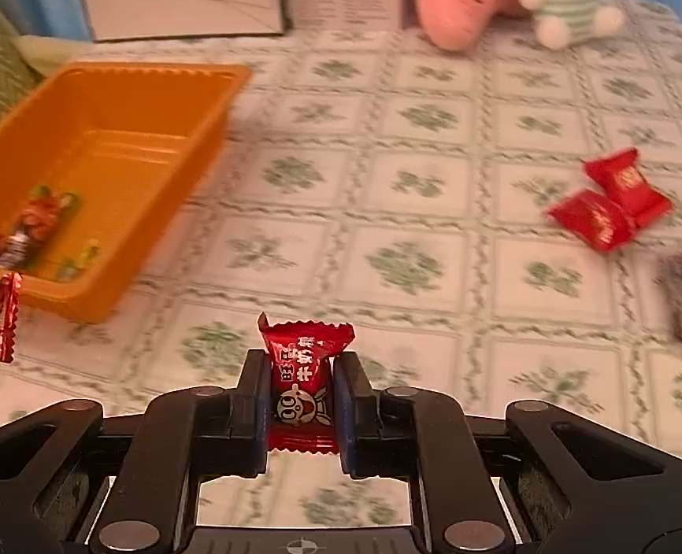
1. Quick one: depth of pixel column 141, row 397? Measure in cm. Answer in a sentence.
The camera sees pixel column 141, row 397 at a depth of 33.5 centimetres.
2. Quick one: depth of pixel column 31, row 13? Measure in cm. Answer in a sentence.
The camera sees pixel column 31, row 13 at a depth of 127.9 centimetres.
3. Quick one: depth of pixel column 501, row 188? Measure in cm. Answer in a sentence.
The camera sees pixel column 501, row 188 at a depth of 43.9 centimetres.
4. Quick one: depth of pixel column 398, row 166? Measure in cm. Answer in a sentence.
The camera sees pixel column 398, row 166 at a depth of 46.4 centimetres.
